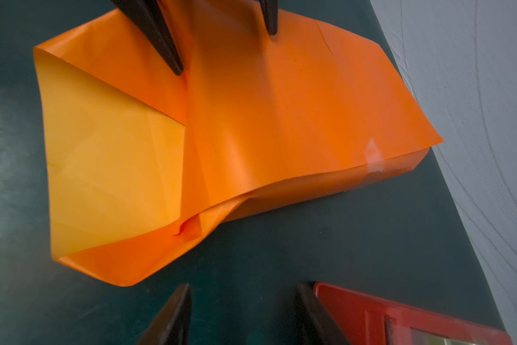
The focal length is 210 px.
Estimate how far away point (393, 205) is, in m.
0.293
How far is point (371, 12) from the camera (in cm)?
49.9
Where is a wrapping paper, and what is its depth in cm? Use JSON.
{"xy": [288, 118], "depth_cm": 12.1}
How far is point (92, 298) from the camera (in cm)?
12.9
